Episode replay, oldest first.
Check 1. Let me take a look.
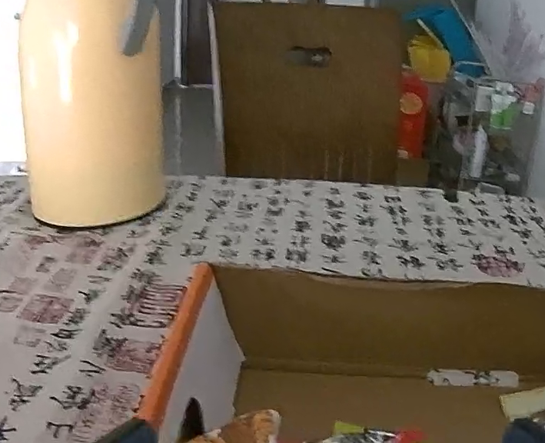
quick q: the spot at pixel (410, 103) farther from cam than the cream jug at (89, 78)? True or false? true
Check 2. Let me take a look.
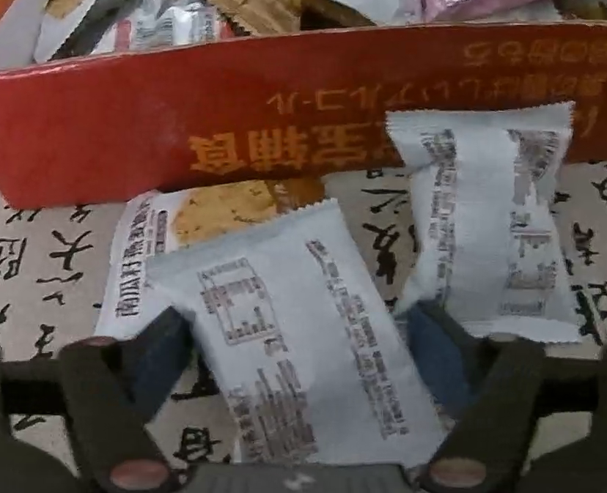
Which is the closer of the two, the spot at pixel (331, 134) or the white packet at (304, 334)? the white packet at (304, 334)
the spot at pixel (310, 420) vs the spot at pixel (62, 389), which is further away the spot at pixel (310, 420)
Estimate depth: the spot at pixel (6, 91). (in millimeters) approx. 159 millimetres
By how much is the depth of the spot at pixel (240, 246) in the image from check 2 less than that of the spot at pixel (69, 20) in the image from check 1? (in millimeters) 291 millimetres
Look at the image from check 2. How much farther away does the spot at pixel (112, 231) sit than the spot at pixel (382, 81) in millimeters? approx. 36 millimetres
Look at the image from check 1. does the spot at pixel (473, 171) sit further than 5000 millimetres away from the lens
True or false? false
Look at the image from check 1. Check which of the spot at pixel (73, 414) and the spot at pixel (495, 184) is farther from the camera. the spot at pixel (495, 184)
